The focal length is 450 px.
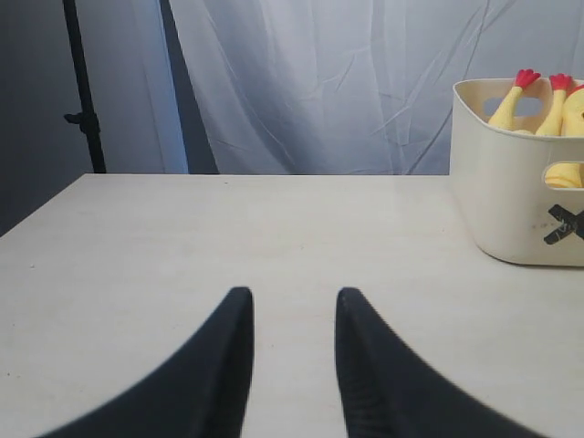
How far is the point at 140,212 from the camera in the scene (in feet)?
2.044

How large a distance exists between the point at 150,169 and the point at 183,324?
2.752ft

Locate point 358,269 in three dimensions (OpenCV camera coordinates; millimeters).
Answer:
(72, 76, 477)

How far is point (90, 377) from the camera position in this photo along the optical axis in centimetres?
36.1

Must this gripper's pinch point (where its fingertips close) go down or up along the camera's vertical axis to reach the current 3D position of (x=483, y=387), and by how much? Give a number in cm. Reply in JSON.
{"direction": "down", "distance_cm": 11.0}

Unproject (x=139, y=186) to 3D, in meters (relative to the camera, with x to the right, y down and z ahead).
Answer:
(-0.236, -0.018, 0.701)

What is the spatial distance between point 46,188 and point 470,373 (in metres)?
1.224

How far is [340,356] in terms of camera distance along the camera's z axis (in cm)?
10.7

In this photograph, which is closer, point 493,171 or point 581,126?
point 493,171

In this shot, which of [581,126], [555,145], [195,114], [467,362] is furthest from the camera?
[195,114]

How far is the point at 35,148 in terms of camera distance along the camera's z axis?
119.8cm

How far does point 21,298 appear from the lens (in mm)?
457

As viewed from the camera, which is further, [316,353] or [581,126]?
[581,126]

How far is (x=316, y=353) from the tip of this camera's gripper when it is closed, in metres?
0.272

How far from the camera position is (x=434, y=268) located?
474 mm

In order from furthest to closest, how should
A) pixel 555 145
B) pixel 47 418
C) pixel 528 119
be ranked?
pixel 528 119 → pixel 555 145 → pixel 47 418

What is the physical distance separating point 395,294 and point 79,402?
0.934ft

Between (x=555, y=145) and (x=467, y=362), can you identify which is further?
(x=555, y=145)

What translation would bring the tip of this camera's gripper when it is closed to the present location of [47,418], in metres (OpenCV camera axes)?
(-0.178, 0.128, 0.209)

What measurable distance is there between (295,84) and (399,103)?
0.628 ft

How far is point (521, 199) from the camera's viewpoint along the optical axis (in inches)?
17.15

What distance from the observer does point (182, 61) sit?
37.92 inches

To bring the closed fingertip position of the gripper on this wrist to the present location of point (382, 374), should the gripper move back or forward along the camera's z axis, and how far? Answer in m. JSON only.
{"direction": "back", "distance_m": 0.043}

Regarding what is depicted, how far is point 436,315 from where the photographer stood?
0.410 m

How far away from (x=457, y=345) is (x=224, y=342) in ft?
1.117

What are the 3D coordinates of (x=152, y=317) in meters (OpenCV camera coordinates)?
(-0.129, 0.112, 0.423)

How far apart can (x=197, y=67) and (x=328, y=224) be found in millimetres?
514
